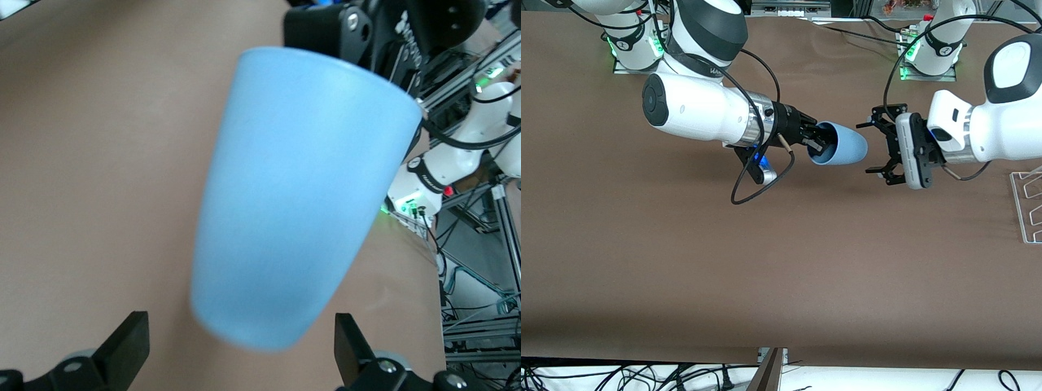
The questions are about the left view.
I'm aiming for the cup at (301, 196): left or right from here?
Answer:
right
